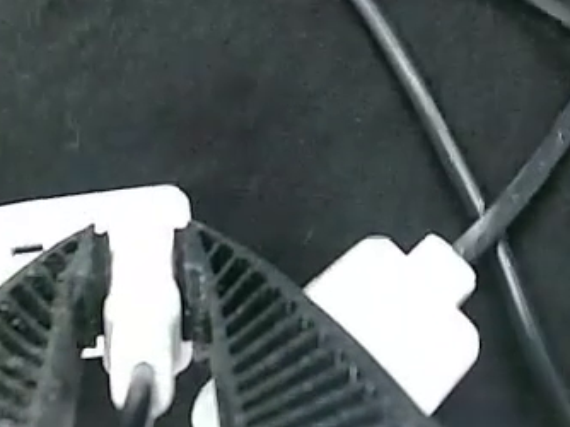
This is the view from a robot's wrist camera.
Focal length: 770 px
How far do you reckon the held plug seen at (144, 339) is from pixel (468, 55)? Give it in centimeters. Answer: Somewhere around 9.4 cm.
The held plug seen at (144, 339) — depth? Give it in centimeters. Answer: It's about 11.9 cm away.
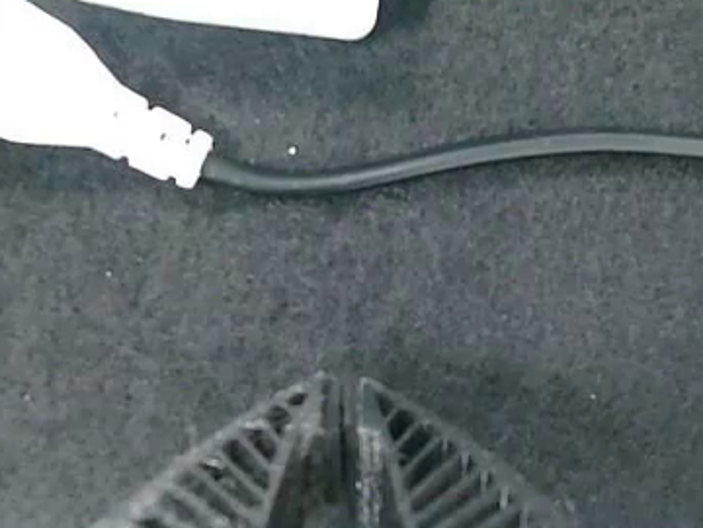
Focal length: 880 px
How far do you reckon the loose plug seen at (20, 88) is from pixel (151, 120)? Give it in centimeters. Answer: Somewhere around 1.8 cm.
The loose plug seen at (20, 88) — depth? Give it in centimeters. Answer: It's about 12.6 cm away.
